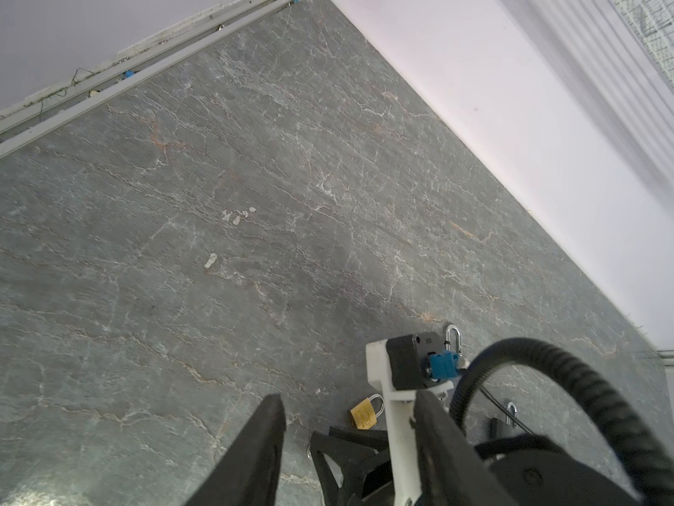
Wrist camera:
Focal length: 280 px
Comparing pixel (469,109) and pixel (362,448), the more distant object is pixel (469,109).
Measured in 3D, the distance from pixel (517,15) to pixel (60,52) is 0.584 m.
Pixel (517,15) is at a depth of 0.432 m.
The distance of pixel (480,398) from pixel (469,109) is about 0.479 m.
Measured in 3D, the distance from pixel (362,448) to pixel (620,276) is 0.764 m.
